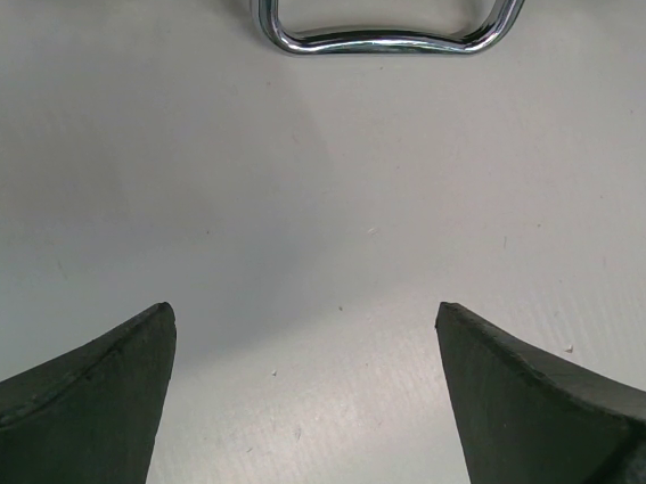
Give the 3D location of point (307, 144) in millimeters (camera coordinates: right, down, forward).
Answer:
(-7, -40, 202)

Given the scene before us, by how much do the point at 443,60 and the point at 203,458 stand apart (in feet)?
0.65

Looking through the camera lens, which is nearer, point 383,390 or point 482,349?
point 482,349

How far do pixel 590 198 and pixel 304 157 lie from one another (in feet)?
0.48

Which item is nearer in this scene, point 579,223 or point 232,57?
point 232,57

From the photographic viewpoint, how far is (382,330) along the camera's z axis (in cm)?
21.0

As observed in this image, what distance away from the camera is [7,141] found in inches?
6.75

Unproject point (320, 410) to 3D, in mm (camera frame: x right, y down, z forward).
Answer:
(-1, 70, 202)

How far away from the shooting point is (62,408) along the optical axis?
7.9cm

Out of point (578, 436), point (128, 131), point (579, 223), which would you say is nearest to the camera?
point (578, 436)

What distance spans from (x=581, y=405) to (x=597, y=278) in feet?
0.64

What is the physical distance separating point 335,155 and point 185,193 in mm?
63

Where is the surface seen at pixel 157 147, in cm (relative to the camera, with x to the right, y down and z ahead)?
(-6.3, -3.6, 18.6)

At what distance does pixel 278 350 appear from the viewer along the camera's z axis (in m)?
0.20

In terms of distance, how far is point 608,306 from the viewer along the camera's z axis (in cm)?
24.4

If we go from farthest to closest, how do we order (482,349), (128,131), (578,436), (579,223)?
(579,223)
(128,131)
(482,349)
(578,436)

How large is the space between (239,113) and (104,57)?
0.05 metres

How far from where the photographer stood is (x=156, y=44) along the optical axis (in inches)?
7.35

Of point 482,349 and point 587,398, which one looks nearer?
point 587,398

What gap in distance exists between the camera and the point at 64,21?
178mm

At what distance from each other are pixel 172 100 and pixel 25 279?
0.280 feet

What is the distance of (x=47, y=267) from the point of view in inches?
6.86

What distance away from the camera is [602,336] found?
24.3 centimetres
